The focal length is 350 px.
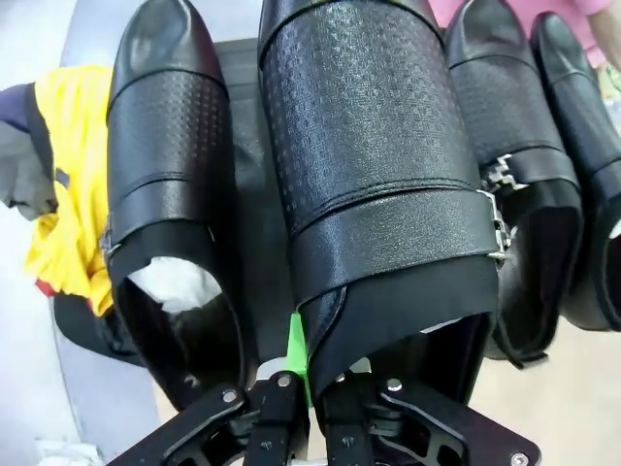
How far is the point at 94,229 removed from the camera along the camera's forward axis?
0.644 m

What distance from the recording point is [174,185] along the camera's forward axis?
0.519ft

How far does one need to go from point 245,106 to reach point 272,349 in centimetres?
18.4

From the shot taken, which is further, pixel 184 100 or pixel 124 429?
pixel 124 429

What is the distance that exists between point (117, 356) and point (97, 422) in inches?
32.38

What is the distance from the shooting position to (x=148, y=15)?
0.578 feet

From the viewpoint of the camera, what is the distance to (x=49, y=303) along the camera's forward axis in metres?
1.192

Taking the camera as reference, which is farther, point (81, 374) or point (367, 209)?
point (81, 374)

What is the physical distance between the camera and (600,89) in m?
0.203

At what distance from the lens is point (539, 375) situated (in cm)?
34.6

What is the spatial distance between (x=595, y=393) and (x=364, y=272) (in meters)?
0.515

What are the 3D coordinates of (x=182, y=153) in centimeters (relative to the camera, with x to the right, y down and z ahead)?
(-6.5, -4.3, 16.6)

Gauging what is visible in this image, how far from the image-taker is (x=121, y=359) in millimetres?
748

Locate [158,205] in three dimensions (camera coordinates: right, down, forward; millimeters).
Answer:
(-71, -15, 153)

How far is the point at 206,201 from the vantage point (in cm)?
16.4

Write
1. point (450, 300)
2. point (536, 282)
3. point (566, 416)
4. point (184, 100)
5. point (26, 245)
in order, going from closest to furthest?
point (450, 300) → point (184, 100) → point (536, 282) → point (566, 416) → point (26, 245)

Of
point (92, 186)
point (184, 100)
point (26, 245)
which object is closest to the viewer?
point (184, 100)

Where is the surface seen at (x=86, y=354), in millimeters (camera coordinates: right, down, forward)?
(-934, 482, 1197)

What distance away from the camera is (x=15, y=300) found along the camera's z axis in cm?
117.8

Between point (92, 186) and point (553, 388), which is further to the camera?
point (92, 186)

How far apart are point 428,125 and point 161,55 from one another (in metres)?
0.162

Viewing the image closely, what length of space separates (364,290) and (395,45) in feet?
0.277

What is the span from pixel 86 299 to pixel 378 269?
88.8cm
